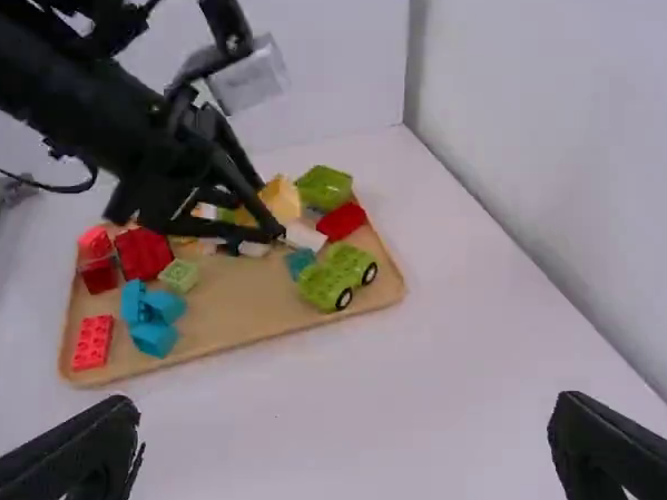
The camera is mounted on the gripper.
Operator: i need the depth for the wooden tray at pixel <243, 332>
Robot: roughly 48 centimetres
Operator: Ranking pixel <248, 96> and pixel <440, 472> by distance from the camera, which comes out farther?
Robot: pixel <440, 472>
Operator: How far into the scene is pixel <223, 469>, counting from the camera?
Robot: roughly 37 centimetres
Operator: Find the distance between the wooden tray at pixel <243, 332> and pixel <440, 472>.
Robot: roughly 24 centimetres
